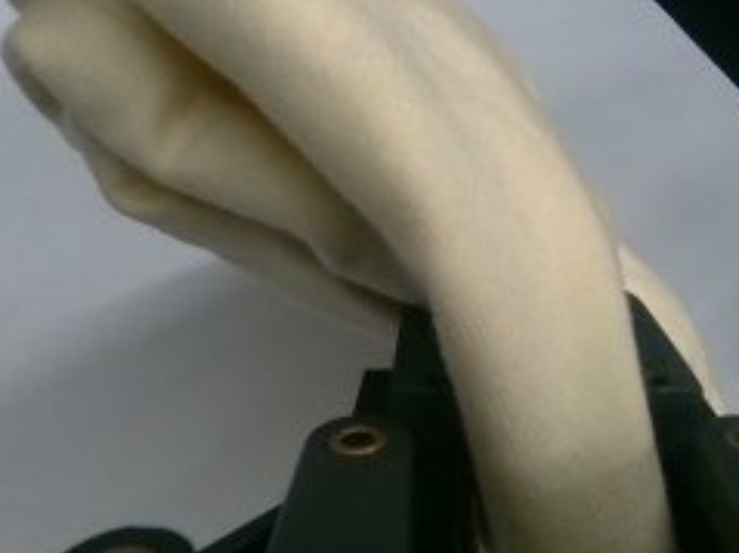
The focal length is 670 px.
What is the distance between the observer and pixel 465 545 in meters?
0.082

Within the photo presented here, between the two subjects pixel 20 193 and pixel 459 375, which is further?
pixel 20 193

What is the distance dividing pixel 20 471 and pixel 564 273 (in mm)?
149

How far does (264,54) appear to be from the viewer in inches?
2.95

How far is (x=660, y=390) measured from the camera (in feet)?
0.259

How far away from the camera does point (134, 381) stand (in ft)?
0.622

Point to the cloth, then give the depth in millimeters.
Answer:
(304, 112), 75 millimeters

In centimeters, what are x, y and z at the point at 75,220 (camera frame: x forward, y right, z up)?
(21.0, -8.6, 1.6)

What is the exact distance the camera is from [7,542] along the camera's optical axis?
16.0 centimetres

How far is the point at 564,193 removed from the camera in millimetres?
79

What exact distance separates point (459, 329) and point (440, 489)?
22 mm

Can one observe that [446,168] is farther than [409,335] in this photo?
No

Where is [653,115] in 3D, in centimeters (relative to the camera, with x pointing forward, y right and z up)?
(37.0, 16.3, 9.2)

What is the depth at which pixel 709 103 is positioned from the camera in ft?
1.327

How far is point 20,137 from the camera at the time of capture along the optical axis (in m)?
0.219

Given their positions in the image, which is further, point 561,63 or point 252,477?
point 561,63

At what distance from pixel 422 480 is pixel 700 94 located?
1.341 feet

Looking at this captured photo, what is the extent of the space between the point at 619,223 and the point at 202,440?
0.212 m
